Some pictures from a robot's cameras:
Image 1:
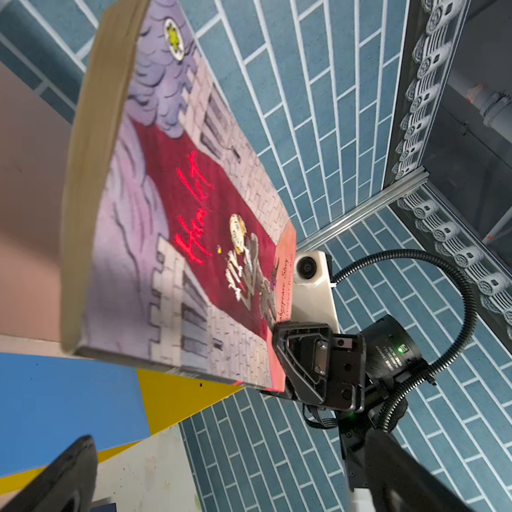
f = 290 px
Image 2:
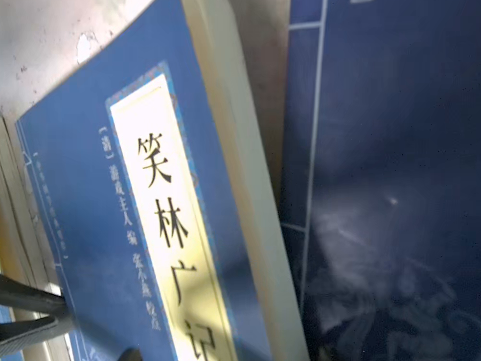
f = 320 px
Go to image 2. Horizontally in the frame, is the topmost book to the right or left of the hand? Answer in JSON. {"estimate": "left"}
